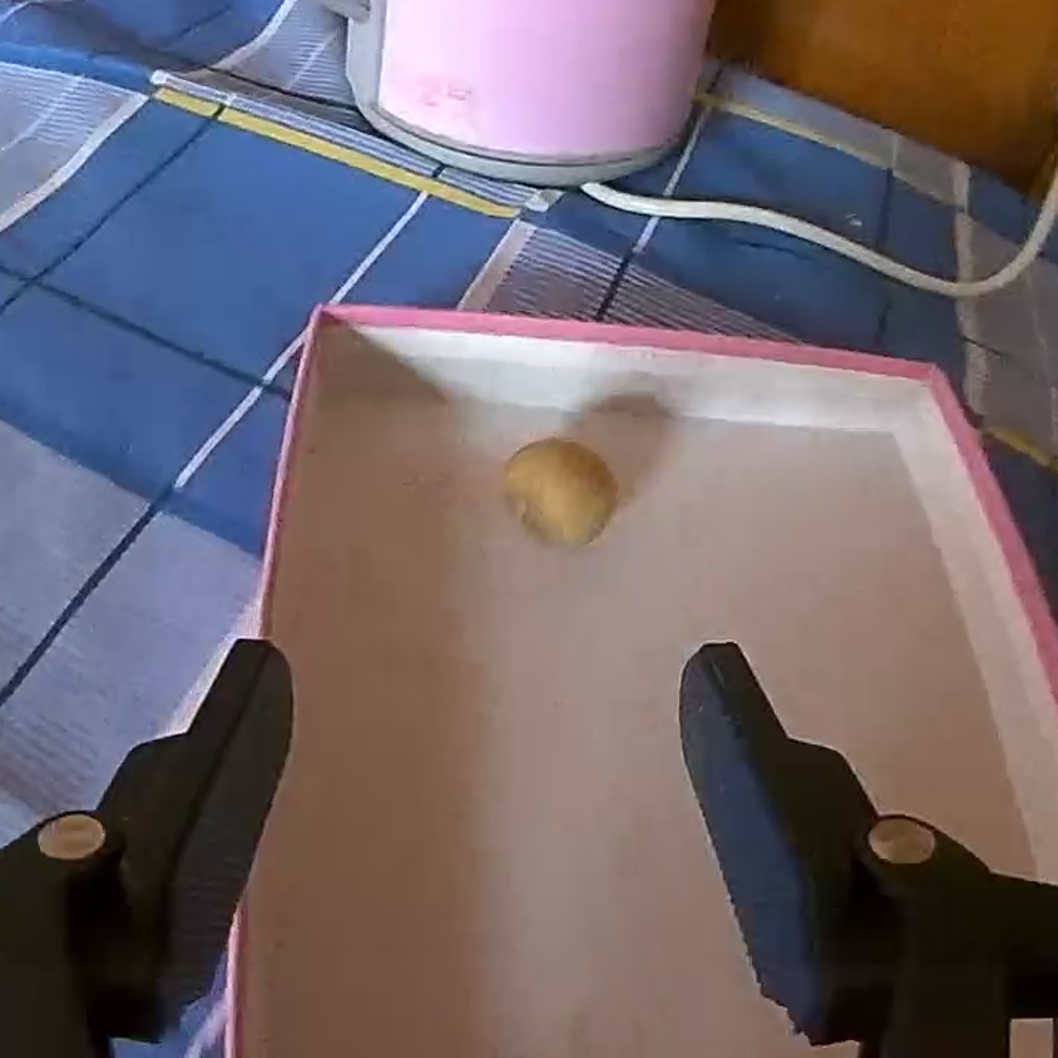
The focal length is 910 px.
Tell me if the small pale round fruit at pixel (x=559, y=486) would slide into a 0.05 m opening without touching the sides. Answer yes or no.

yes

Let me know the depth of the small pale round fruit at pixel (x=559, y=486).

0.229 m

